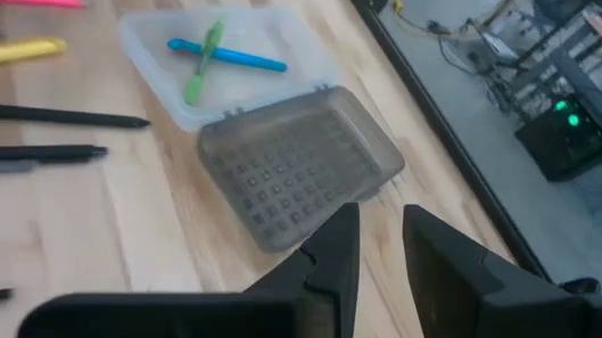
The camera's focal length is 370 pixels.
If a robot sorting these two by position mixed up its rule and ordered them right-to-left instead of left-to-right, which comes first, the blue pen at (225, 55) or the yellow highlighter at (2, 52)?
The blue pen
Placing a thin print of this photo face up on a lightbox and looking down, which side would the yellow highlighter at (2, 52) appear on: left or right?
Left
